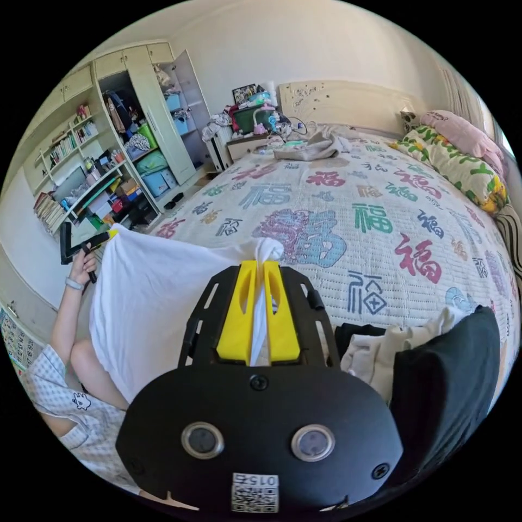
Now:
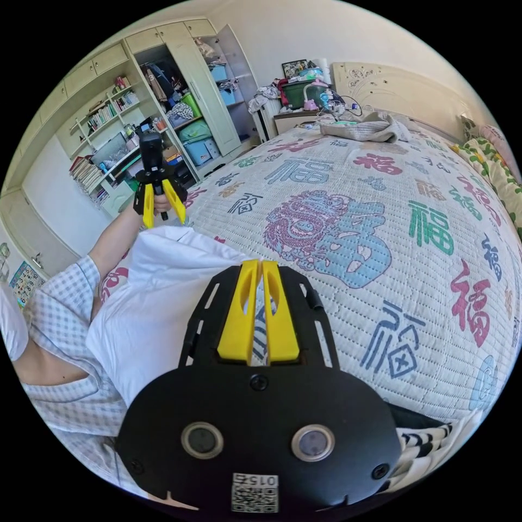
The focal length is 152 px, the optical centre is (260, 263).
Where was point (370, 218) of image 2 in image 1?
[326, 222]
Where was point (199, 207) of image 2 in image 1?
[184, 235]
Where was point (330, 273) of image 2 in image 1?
[309, 262]
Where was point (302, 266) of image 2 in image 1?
[289, 263]
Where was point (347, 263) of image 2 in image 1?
[318, 254]
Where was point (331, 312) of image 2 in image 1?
[317, 285]
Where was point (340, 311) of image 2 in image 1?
[323, 283]
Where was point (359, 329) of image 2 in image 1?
[338, 290]
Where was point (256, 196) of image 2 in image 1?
[236, 219]
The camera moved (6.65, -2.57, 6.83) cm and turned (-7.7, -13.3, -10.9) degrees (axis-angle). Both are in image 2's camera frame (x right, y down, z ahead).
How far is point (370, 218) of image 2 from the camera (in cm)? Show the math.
In image 1: (326, 222)
Lens distortion: too large to triangulate
Estimated depth ≈ 20.1 cm
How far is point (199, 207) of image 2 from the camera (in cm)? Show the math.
In image 1: (184, 235)
Lens distortion: too large to triangulate
Estimated depth ≈ 39.8 cm
